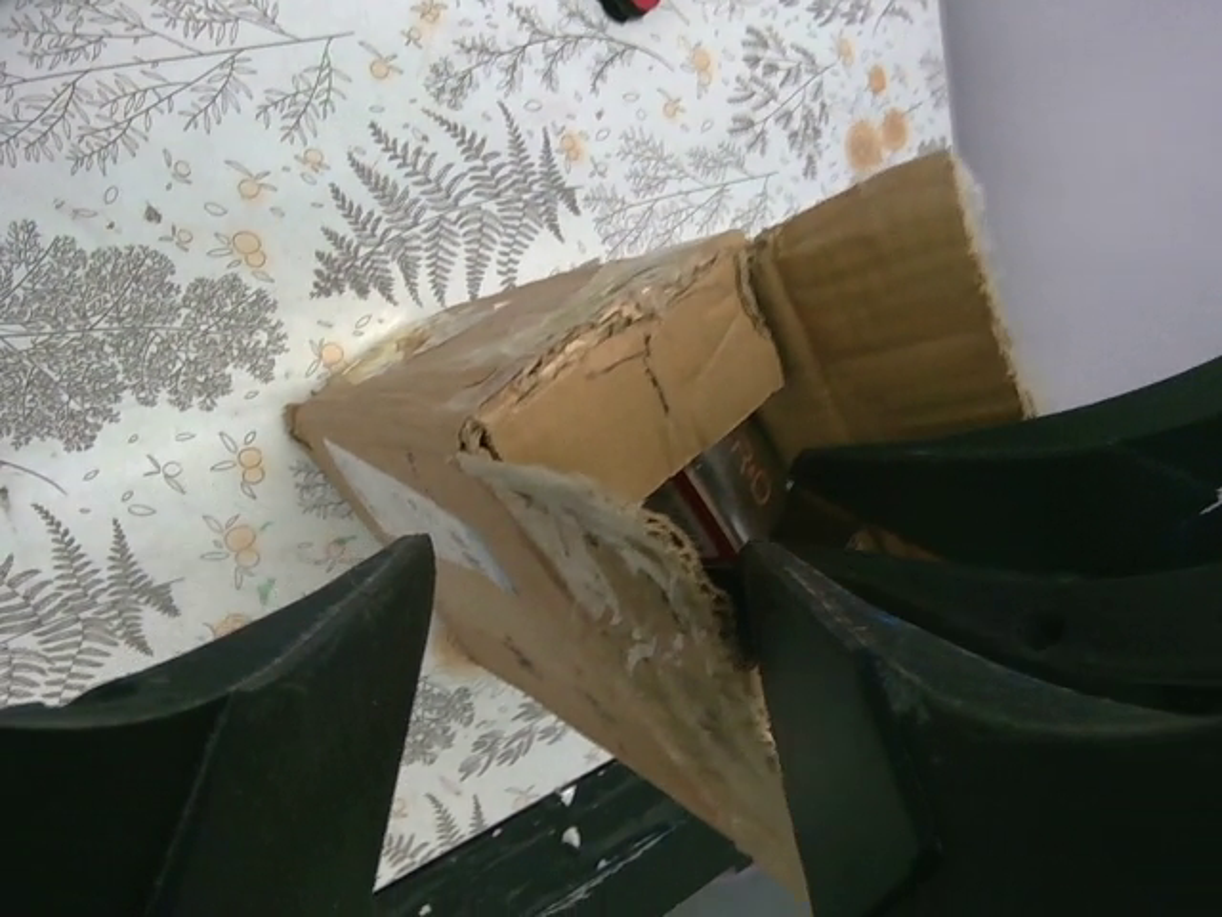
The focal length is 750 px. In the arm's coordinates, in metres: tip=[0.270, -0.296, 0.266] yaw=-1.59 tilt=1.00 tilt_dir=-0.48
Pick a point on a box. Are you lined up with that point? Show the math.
Box: at (510, 428)
Going straight down, the gripper lands at: (297, 493)
Offset right in the picture ≈ -0.003 m
Offset up in the picture ≈ 0.026 m
Picture right, in the arm's axes = (cos(yaw), sin(yaw)) = (cos(-1.59), sin(-1.59)) = (-0.019, -1.000)
Picture up, in the arm's axes = (-sin(yaw), cos(yaw)) = (1.000, -0.019)
Move = offset right * picture right + offset up * picture up = -0.003 * (-0.019, -1.000) + 0.026 * (1.000, -0.019) = (0.026, 0.003) m
Goal = tip + move = (0.270, -0.296) + (0.026, 0.003) = (0.296, -0.293) m
Length of the move = sqrt(0.026^2 + 0.003^2) = 0.026 m
Lined up (within 0.02 m)? 0.026 >= 0.02, so no
